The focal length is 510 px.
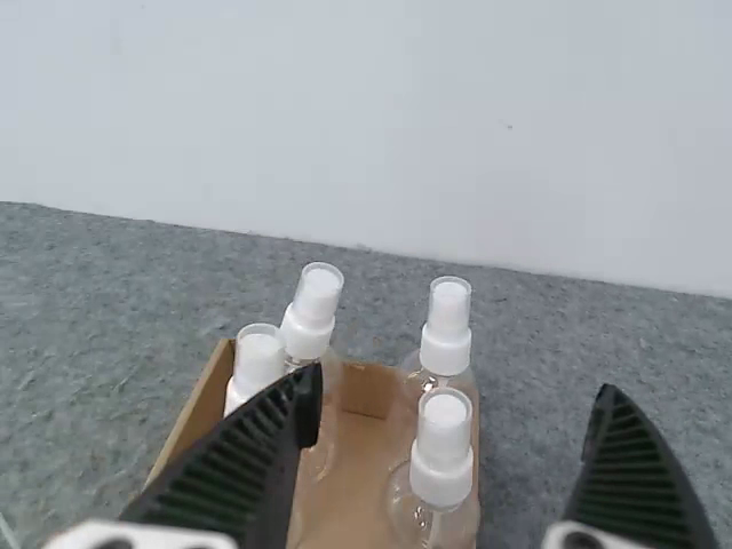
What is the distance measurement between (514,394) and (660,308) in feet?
0.599

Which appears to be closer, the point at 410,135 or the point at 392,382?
the point at 392,382

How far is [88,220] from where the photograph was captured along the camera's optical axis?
47.7 centimetres

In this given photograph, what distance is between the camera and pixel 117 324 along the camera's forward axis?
387mm

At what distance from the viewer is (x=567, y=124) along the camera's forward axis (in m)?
0.392

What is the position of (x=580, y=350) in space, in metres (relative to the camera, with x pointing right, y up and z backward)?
(0.162, -0.059, -0.411)

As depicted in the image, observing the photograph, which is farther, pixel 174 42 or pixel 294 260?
pixel 294 260

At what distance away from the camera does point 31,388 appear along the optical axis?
33.9cm

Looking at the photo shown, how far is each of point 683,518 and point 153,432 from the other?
0.315 metres

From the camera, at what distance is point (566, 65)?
1.200 feet

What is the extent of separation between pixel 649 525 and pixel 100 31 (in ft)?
1.446

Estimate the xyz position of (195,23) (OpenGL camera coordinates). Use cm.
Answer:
(-12.9, 17.9, -36.8)

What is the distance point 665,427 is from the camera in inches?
14.35

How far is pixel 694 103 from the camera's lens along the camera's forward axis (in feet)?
1.228

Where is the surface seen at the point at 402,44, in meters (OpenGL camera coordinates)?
(0.018, 0.164, -0.366)

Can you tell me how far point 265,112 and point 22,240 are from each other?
0.794 ft

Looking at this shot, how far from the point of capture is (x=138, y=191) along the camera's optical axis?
0.464 metres

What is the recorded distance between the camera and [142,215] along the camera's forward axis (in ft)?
1.581

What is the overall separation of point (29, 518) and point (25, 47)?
1.092 ft

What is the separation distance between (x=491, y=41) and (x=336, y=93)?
117mm

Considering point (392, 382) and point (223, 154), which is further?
point (223, 154)
